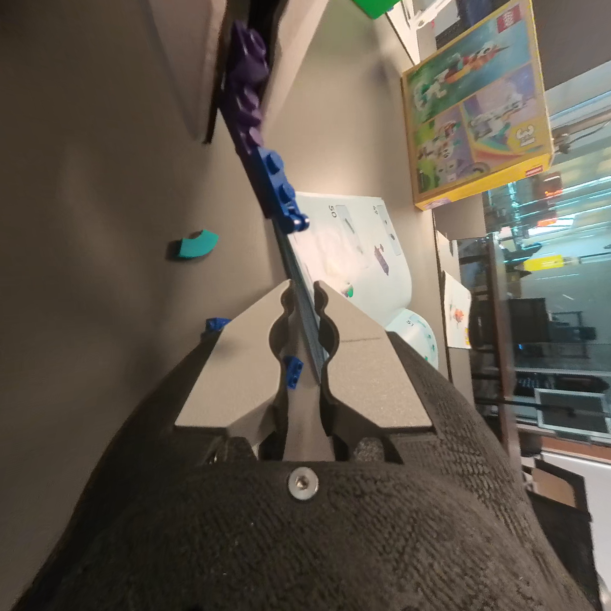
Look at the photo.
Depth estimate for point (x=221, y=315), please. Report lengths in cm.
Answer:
12.3 centimetres
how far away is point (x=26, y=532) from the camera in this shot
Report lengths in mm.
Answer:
71 millimetres
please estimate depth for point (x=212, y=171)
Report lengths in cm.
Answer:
12.8 centimetres
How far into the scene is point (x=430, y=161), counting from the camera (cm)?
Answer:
34.6 centimetres
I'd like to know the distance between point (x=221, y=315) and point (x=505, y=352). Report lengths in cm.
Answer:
232.2 centimetres
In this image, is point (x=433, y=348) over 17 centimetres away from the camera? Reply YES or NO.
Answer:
YES
